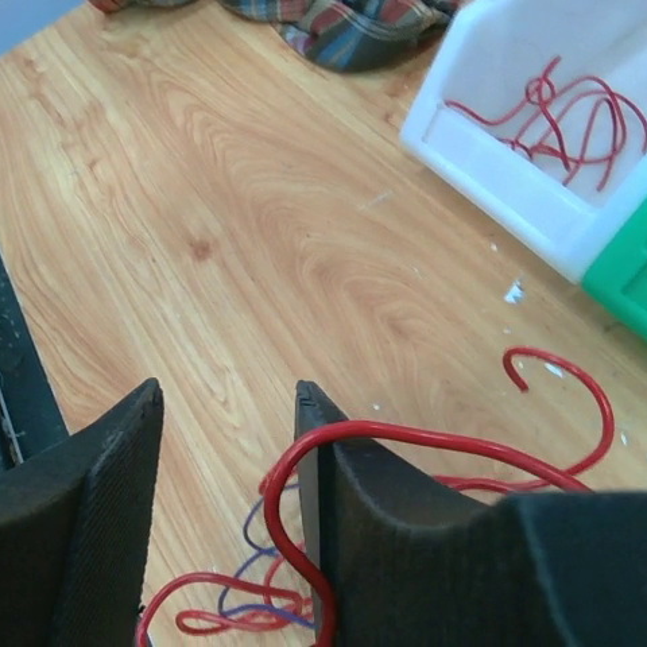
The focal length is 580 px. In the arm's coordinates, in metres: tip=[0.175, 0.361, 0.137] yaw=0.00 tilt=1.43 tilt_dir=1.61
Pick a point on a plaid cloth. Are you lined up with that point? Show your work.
Plaid cloth: at (352, 34)
Spot straight below the gripper: (319, 513)
Offset right in the image ≈ 0.045 m
Offset up in the image ≈ 0.291 m
Image right, in the arm's axes = (cos(yaw), sin(yaw)) = (cos(0.00), sin(0.00)) = (1.000, 0.000)
Image up, in the arm's axes = (-sin(yaw), cos(yaw)) = (0.000, 1.000)
Move = offset right * image right + offset up * image up = 0.045 * (1.000, 0.000) + 0.291 * (0.000, 1.000) = (0.045, 0.291) m
New position = tip + move = (0.175, 0.361) + (0.045, 0.291) = (0.220, 0.652) m
Distance to move = sqrt(0.045^2 + 0.291^2) = 0.294 m
Lined up (within 0.02 m)? 0.294 >= 0.02, so no
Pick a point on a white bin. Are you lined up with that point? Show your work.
White bin: at (618, 41)
Spot straight below the gripper: (319, 513)
Offset right in the image ≈ 0.186 m
Offset up in the image ≈ 0.237 m
Image right, in the arm's axes = (cos(yaw), sin(yaw)) = (cos(0.00), sin(0.00)) = (1.000, 0.000)
Image up, in the arm's axes = (-sin(yaw), cos(yaw)) = (0.000, 1.000)
Move = offset right * image right + offset up * image up = 0.186 * (1.000, 0.000) + 0.237 * (0.000, 1.000) = (0.186, 0.237) m
New position = tip + move = (0.175, 0.361) + (0.186, 0.237) = (0.361, 0.598) m
Distance to move = sqrt(0.186^2 + 0.237^2) = 0.301 m
Lined up (within 0.02 m)? 0.301 >= 0.02, so no
